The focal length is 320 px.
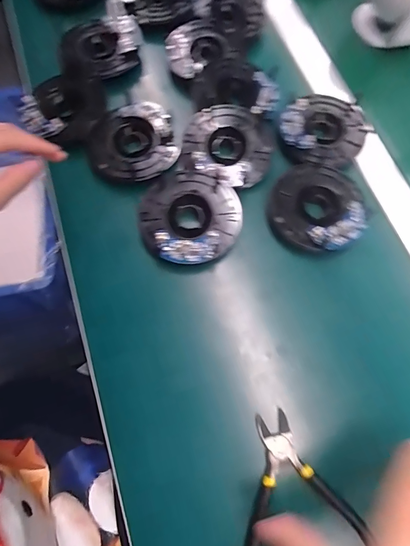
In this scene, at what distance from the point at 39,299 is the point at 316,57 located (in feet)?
2.195

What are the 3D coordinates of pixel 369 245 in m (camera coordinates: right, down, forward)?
(0.167, -0.027, 0.329)

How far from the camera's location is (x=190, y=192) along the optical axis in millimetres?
346

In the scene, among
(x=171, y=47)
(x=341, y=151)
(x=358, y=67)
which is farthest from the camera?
(x=358, y=67)

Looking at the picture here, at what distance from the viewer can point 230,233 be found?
13.25 inches

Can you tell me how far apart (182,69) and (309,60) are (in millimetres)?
356

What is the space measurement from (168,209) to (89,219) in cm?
8.3

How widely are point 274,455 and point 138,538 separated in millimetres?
160

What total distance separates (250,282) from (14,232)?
66.2 cm

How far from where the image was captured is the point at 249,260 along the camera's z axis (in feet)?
1.130

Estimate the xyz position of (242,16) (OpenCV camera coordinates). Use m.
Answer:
(0.050, -0.337, 0.426)

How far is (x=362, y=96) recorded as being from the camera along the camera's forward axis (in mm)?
541

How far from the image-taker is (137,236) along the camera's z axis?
13.47 inches

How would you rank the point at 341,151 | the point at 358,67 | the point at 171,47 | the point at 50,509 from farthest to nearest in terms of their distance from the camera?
1. the point at 358,67
2. the point at 171,47
3. the point at 341,151
4. the point at 50,509

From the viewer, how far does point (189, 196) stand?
1.136 feet

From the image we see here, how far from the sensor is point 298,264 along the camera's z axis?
1.112 ft

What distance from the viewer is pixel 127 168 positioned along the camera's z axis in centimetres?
36.0

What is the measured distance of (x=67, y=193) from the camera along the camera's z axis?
1.117 ft

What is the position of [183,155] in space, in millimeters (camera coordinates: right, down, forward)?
(-24, -133, 367)

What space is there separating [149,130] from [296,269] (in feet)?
0.765

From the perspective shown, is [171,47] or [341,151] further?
[171,47]

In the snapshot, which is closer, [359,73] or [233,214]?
[233,214]

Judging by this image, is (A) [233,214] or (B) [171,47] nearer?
(A) [233,214]
